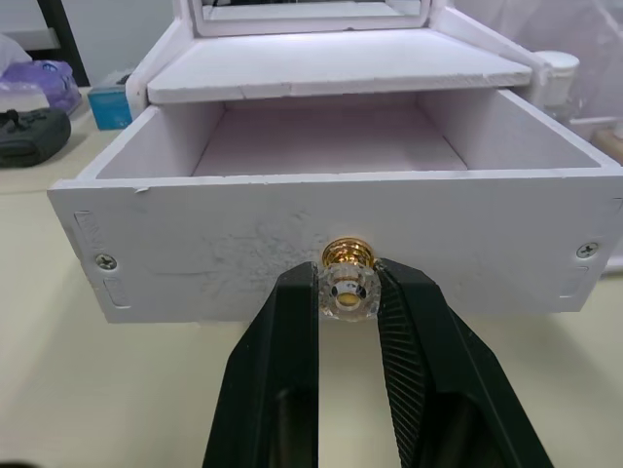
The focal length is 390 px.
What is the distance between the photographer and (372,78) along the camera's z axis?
0.137 m

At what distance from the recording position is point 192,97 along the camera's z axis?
13.7 cm

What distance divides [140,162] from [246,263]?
0.168 feet

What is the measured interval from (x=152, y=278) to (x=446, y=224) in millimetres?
81

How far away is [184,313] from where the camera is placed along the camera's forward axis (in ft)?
0.377

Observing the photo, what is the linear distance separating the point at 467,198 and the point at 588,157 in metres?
0.037

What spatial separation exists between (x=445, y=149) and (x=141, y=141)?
0.441ft

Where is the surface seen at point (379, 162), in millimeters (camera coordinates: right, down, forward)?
(32, -32, 177)

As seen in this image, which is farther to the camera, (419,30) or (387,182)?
(419,30)

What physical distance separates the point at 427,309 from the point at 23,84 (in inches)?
21.04

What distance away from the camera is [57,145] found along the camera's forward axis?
38.9 centimetres

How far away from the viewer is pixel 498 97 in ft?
0.474

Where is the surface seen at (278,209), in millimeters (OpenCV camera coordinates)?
(-8, -6, 96)

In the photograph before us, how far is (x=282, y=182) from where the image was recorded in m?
0.093

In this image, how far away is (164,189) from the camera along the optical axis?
9.4 cm

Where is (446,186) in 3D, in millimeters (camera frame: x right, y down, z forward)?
(33, -11, 92)

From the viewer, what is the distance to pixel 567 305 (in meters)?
0.114

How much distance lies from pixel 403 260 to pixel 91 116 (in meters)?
0.502

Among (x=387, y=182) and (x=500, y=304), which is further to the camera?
(x=500, y=304)

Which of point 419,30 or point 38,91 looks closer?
point 419,30

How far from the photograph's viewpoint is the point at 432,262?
105 millimetres

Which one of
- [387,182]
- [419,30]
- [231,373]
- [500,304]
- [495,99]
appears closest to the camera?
[231,373]

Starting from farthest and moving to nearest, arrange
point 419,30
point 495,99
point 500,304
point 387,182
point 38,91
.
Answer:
point 38,91
point 419,30
point 495,99
point 500,304
point 387,182
